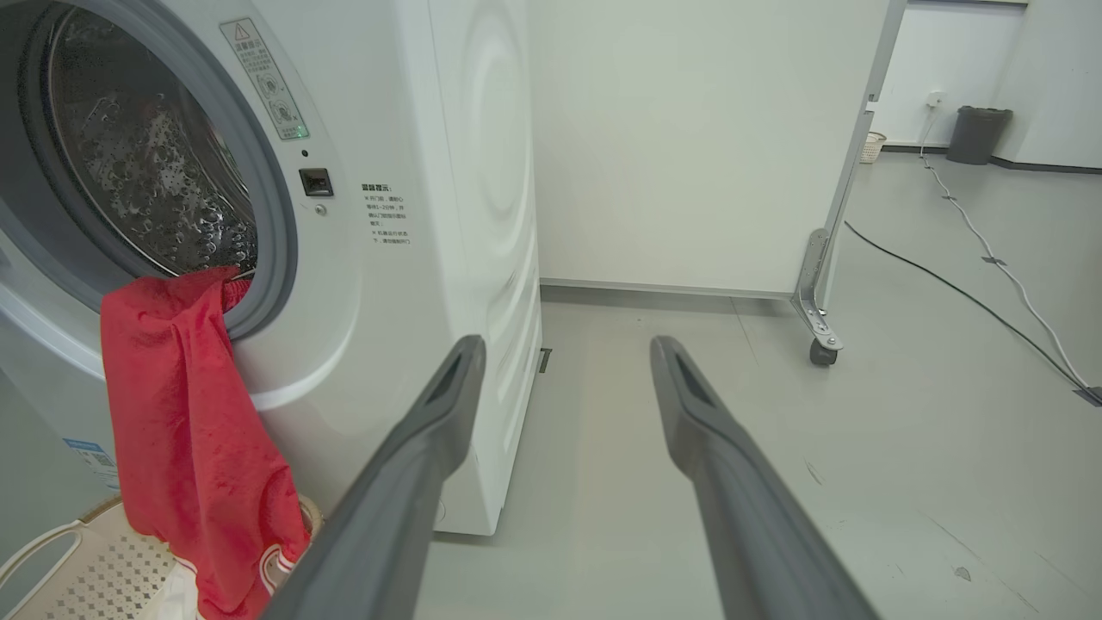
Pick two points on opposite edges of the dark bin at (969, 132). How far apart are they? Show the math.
Real size ≈ 38.5 cm
Edge pixels: (954, 128), (997, 140)
Apparent size = sqrt((997 - 954)^2 + (140 - 128)^2) = 45 px
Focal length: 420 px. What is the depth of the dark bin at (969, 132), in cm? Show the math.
Depth = focal length * real size / apparent size = 420 * 38.5 / 45 = 359.3 cm
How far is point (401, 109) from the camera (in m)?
0.277
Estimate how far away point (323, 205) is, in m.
0.334
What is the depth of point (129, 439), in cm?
43.8
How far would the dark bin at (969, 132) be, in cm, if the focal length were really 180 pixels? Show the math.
Depth = focal length * real size / apparent size = 180 * 38.5 / 45 = 154.0 cm
